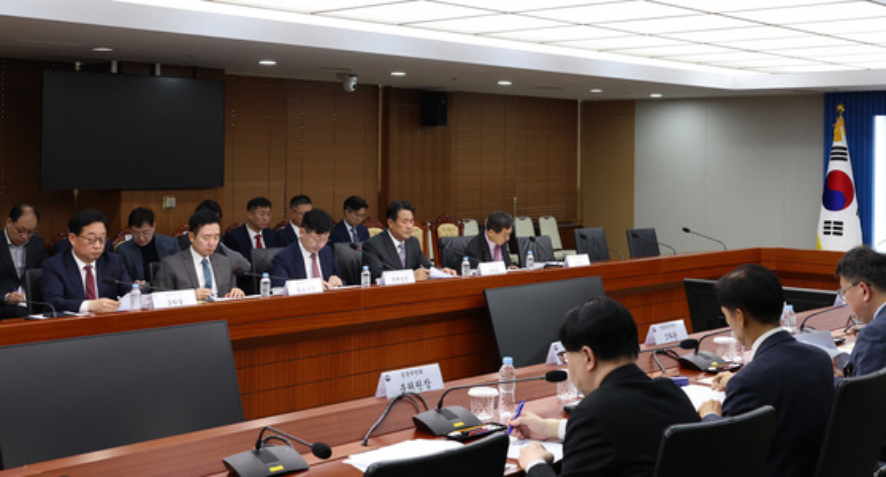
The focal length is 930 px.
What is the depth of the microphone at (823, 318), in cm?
533.2
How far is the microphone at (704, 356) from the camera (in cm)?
400.4
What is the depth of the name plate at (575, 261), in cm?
629.7
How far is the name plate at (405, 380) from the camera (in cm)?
325.4
